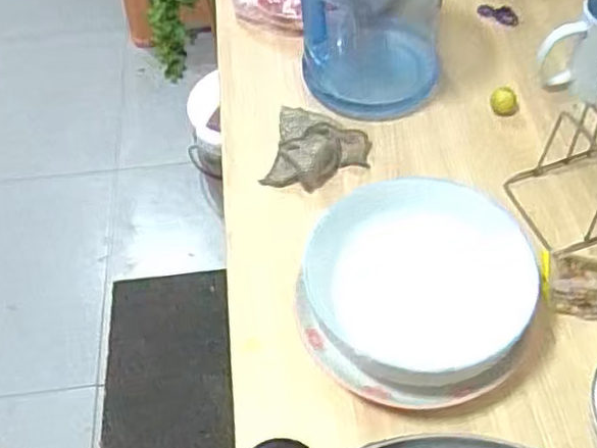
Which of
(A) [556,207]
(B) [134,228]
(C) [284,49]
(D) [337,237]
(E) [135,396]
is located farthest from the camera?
(B) [134,228]

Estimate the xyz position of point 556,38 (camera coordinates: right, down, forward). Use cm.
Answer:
(27.0, -19.4, 71.1)

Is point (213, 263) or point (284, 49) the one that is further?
point (213, 263)

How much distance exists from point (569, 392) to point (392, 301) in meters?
0.166

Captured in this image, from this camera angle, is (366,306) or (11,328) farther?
(11,328)

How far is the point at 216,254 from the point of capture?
1.513 metres

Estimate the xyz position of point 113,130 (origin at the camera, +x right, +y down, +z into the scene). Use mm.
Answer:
(-468, -237, 1760)

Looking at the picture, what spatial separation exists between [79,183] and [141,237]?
26.0 cm

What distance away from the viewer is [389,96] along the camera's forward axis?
73.9 cm

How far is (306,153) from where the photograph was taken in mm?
674

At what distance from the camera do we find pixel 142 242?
1541 millimetres

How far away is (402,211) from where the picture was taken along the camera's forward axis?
0.586 meters

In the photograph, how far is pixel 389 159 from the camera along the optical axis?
2.298 ft

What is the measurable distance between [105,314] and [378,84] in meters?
0.931

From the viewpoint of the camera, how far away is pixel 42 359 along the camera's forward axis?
135.8 cm

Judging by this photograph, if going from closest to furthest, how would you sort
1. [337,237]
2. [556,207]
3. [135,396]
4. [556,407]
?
[556,407] < [337,237] < [556,207] < [135,396]

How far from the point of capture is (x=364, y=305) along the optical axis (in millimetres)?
610

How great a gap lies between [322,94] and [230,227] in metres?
0.182

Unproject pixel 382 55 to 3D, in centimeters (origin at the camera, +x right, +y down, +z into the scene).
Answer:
(9.2, -18.3, 74.8)

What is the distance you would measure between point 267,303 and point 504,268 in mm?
209

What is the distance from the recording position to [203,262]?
1.505 m

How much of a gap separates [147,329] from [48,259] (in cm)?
28.5

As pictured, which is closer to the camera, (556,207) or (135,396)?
(556,207)
